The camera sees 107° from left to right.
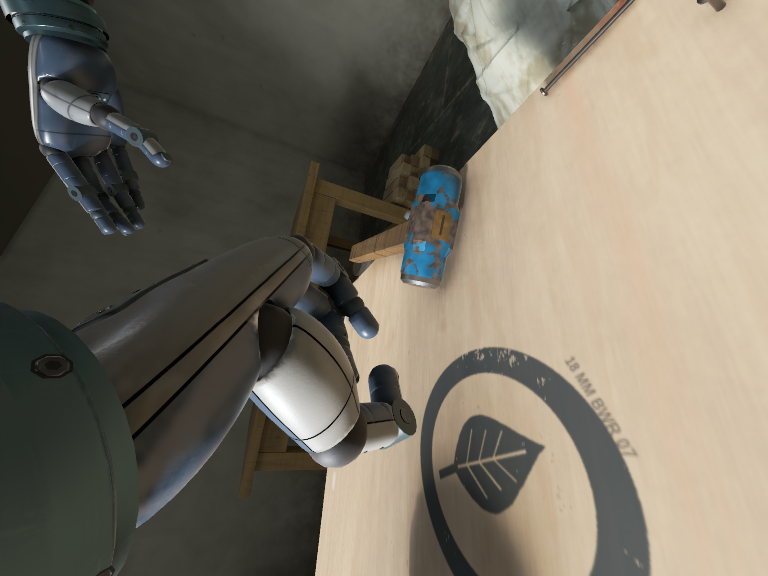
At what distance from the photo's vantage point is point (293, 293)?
3.88 inches

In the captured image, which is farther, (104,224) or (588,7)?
(588,7)

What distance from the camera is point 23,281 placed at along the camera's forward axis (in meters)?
2.189

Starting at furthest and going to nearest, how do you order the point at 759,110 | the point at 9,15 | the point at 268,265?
the point at 9,15
the point at 759,110
the point at 268,265

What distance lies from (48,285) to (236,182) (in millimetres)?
1773

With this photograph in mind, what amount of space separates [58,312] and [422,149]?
3014 millimetres

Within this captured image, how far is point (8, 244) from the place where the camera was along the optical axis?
7.291 feet

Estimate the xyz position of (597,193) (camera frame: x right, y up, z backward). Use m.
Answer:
(0.123, 0.054, -0.165)

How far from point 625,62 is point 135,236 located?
134.66 inches

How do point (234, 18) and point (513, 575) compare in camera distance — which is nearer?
point (513, 575)

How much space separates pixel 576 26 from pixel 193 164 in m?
3.407

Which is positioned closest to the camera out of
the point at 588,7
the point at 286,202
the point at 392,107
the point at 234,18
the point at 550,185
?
the point at 550,185

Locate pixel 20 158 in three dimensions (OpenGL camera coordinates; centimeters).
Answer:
(-275.0, 98.0, -216.6)

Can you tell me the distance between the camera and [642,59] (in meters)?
0.157

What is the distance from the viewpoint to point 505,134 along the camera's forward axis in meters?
0.252

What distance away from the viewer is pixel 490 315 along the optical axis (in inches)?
8.77

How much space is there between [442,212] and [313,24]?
311.2 cm

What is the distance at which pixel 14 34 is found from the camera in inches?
76.04

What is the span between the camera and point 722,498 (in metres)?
0.101

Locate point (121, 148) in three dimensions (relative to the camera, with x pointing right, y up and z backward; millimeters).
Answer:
(-304, 162, -332)

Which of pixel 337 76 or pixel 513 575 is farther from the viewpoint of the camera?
pixel 337 76

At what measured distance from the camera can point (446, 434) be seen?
24.1 cm

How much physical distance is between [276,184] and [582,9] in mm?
3129
